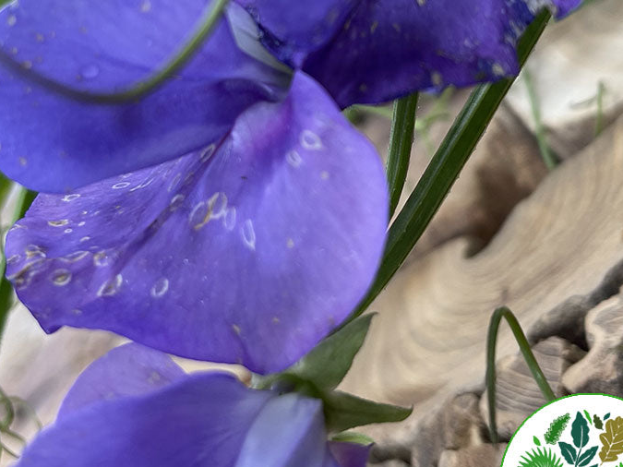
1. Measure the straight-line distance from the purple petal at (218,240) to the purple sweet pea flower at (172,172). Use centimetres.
Approximately 1.4 centimetres.
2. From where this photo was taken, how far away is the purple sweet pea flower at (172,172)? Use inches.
Somewhere near 5.6 inches.
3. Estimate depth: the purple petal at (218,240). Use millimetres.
131 millimetres from the camera.
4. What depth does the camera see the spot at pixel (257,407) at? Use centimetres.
Maybe 14.2 centimetres.
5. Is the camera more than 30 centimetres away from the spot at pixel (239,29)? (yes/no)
no
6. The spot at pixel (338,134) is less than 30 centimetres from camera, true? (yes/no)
yes
